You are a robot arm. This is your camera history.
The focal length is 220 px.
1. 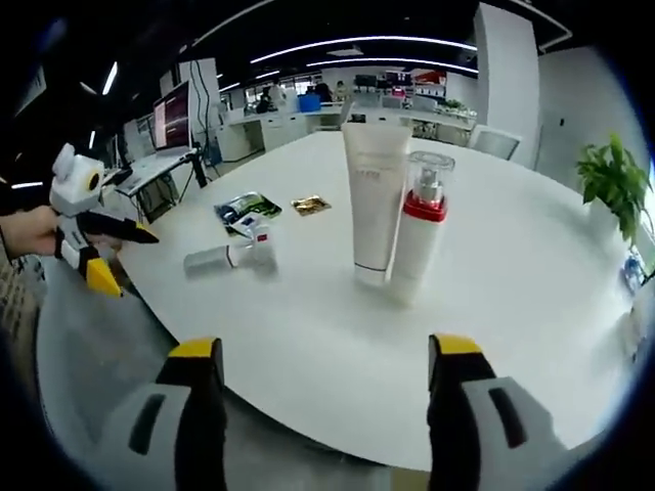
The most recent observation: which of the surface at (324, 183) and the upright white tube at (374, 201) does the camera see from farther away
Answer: the surface at (324, 183)
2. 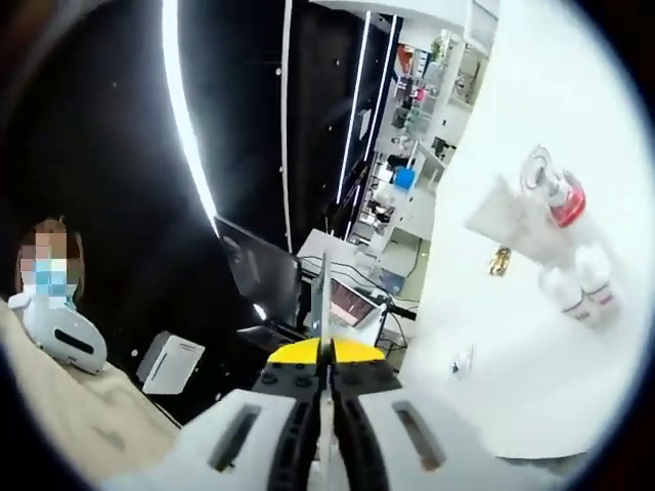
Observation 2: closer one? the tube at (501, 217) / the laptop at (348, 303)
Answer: the tube
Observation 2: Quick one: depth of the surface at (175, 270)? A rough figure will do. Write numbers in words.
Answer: two hundred two centimetres
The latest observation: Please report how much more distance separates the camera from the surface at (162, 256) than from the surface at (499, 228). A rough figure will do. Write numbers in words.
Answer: one hundred sixty-four centimetres
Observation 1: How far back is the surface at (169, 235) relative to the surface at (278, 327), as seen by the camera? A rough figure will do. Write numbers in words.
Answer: eighteen centimetres
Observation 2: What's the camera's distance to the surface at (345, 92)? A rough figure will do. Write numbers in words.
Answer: three hundred fifty-nine centimetres
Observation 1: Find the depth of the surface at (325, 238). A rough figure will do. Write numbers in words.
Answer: thirty-five centimetres
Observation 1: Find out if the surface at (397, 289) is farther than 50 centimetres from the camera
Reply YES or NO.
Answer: NO
